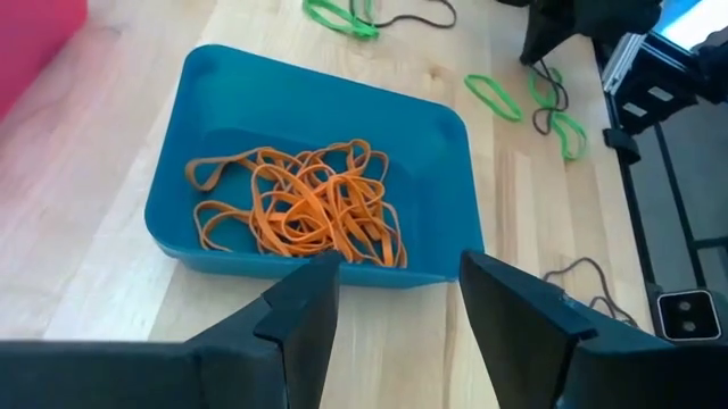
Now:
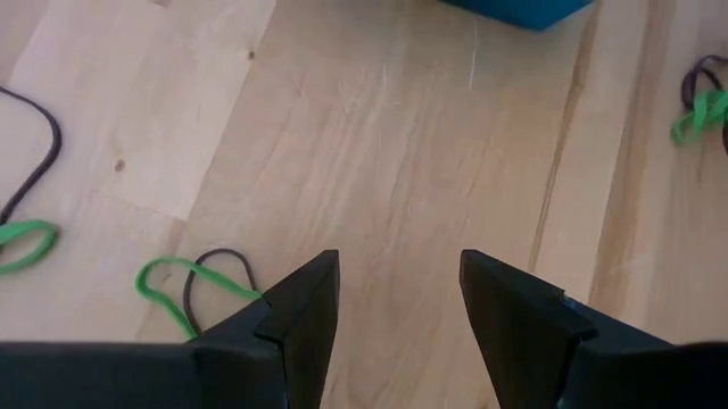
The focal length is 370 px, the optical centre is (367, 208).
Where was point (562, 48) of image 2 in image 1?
[432, 296]
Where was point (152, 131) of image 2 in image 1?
out of view
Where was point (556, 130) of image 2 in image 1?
[440, 379]
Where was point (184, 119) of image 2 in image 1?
out of view
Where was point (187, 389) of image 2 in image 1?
on the gripper
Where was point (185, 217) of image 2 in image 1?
out of view
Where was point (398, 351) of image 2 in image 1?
out of view
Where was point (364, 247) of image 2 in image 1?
out of view
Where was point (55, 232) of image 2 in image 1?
out of view
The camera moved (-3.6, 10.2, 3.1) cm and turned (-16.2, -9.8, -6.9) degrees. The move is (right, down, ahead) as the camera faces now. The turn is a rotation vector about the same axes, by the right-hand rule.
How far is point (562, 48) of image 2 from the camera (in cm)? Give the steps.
Match in image 1: (432, 296)
Lens distortion: small
With the camera's turn undone = (432, 296) rotated by (16.2, 9.8, 6.9) degrees = (492, 202)
Disparity in y = 202 - 48 = 154 px
Pixels from centre = 202 - 208 = -6 px
Depth = (focal length × move down - pixels from centre × move ahead) / disparity = (370 × 10.2 - (-6) × 3.1) / 154 = (3774 - (-18.6)) / 154 = 3792.6 / 154 = 24.6 cm
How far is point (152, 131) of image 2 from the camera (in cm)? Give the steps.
Match in image 1: out of view, so can't triangulate
Depth ≈ 17.8 cm
